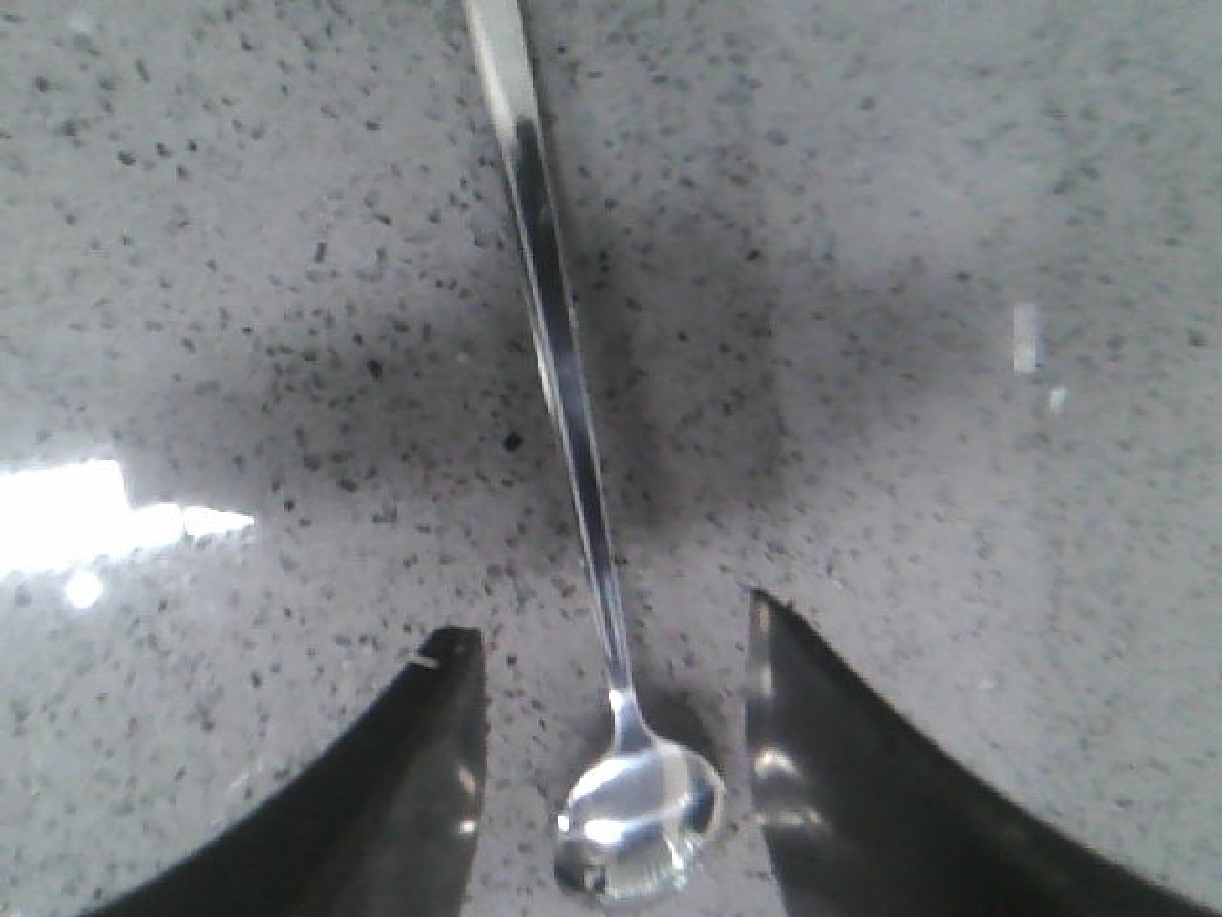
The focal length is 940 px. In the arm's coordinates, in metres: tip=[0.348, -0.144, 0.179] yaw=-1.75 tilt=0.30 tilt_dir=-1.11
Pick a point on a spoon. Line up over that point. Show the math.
Spoon: at (638, 820)
Going straight down, the gripper lands at: (545, 551)
Error right in the picture ≈ 0.017 m
Error up in the picture ≈ -0.058 m
Picture right, in the arm's axes = (cos(yaw), sin(yaw)) = (cos(-1.75), sin(-1.75)) = (-0.178, -0.984)
Picture up, in the arm's axes = (-sin(yaw), cos(yaw)) = (0.984, -0.178)
Move = error right * picture right + error up * picture up = 0.017 * (-0.178, -0.984) + (-0.058) * (0.984, -0.178) = (-0.060, -0.006) m
New position = tip + move = (0.348, -0.144) + (-0.060, -0.006) = (0.288, -0.150) m
Length of the move = sqrt((-0.060)^2 + (-0.006)^2) = 0.060 m
Already lined up (within 0.02 m)? 0.060 >= 0.02, so no
